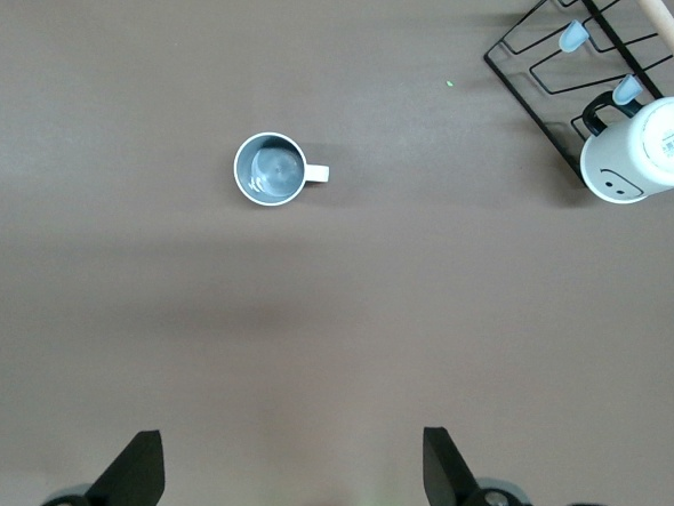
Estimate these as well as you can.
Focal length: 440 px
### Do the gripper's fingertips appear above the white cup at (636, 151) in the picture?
no

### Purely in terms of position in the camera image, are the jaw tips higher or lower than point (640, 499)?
higher

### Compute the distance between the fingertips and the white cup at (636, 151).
approximately 449 mm

